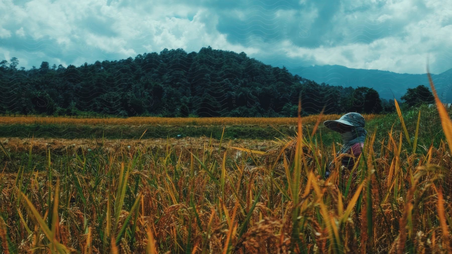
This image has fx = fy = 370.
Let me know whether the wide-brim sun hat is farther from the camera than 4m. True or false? False
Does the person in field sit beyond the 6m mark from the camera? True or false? False
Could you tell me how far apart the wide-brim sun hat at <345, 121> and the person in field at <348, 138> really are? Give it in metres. 0.23m
